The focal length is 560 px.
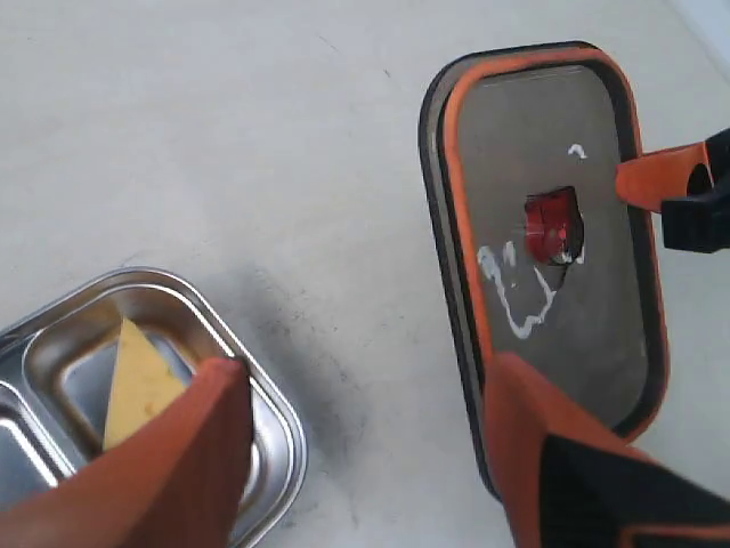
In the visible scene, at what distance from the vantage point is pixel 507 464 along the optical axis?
0.10 metres

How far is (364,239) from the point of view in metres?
0.41

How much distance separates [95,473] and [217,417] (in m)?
0.02

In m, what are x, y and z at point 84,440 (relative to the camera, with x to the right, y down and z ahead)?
(-0.142, 0.098, 0.290)

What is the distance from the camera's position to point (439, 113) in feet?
0.76

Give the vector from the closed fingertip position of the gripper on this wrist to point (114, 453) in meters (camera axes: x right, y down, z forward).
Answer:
(-0.037, -0.003, -0.040)

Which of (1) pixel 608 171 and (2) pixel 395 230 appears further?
(2) pixel 395 230

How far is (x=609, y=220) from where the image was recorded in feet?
0.94

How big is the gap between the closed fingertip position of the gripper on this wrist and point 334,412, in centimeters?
24.5

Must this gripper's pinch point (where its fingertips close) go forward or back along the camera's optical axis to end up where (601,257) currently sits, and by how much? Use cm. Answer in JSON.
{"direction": "forward", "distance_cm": 16.6}

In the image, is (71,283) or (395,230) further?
(395,230)

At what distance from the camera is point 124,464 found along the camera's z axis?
76 mm

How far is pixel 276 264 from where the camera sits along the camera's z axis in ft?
1.26

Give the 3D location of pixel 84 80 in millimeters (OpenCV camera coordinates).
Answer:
(-193, -117, 394)

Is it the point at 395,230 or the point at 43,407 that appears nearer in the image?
the point at 43,407

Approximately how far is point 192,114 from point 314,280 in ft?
0.50

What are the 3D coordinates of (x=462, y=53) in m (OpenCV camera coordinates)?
(0.095, -0.186, 0.537)

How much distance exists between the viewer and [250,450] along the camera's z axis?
0.12m

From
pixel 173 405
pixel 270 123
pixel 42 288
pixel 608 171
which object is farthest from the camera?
pixel 270 123

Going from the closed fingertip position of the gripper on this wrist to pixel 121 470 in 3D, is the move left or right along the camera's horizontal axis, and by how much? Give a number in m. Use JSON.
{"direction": "left", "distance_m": 0.033}

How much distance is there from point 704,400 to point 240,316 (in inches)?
14.64

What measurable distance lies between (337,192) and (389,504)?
0.710 ft

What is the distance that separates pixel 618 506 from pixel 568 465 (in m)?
0.01

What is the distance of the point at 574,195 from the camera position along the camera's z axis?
27.5 cm

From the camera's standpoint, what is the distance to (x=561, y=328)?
27.3 cm

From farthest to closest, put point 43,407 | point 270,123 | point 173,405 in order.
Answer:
1. point 270,123
2. point 43,407
3. point 173,405

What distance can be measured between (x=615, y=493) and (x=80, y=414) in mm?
304
